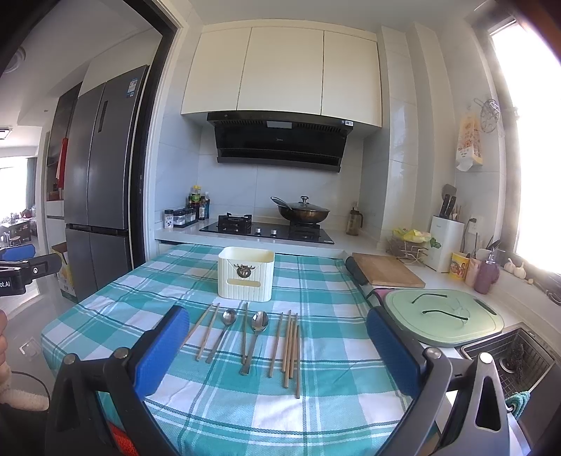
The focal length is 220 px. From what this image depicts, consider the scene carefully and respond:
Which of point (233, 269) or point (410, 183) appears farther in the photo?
point (410, 183)

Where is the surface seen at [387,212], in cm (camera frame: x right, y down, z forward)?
(60.4, -16.4, 105.4)

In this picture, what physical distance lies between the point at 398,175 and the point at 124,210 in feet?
5.037

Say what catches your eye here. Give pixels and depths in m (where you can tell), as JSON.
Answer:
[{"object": "cream utensil holder", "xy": [245, 274], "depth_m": 0.584}, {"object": "teal checked tablecloth", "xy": [326, 281], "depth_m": 0.784}, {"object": "sink", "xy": [515, 358]}, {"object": "wooden cutting board", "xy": [386, 272], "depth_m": 0.696}, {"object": "lidded wok", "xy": [303, 210], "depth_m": 1.173}, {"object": "green lid", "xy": [444, 316], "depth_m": 0.393}]

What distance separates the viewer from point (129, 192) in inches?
37.67

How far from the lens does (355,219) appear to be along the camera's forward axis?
1.415 metres

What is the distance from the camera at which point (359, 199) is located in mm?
1492

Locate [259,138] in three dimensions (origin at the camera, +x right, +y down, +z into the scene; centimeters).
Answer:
(-11.2, -68.8, 129.8)

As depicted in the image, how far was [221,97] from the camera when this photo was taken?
1.060m

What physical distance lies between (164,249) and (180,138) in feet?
2.356

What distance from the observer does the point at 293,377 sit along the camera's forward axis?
338 millimetres

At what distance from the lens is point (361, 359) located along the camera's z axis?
38.3cm

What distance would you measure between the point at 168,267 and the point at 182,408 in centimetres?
62.4

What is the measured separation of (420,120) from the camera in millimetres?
874

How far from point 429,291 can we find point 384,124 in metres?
0.979

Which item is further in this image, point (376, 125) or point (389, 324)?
point (376, 125)

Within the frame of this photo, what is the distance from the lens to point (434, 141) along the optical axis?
786 millimetres

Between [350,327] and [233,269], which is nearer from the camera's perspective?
[350,327]
